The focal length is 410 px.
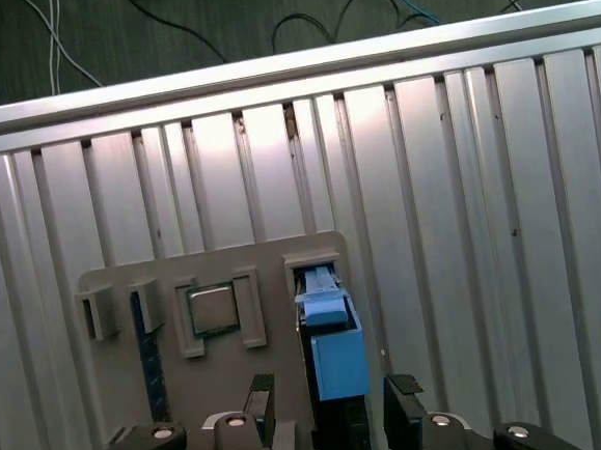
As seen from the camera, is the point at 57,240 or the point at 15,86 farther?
the point at 15,86

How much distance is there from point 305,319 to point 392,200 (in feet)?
0.599

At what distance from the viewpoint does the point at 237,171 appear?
322mm

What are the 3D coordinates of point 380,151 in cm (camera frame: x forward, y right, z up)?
(32.3, 6.3, 5.7)

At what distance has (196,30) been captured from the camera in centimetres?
115.0

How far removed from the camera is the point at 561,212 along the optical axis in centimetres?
32.5

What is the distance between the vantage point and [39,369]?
1.063 feet

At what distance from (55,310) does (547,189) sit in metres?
0.401

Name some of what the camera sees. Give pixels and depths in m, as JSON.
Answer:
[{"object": "square silver processor chip", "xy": [211, 309], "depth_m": 0.305}]

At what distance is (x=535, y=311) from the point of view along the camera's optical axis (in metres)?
0.324

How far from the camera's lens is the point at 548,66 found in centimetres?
32.0

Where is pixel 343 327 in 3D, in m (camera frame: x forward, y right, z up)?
(0.166, 0.017, -0.041)

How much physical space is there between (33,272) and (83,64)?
104.2cm

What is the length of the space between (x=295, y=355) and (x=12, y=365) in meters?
0.225

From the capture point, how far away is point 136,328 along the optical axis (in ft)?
0.948

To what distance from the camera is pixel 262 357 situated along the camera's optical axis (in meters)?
0.315

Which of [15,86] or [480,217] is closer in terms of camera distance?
[480,217]
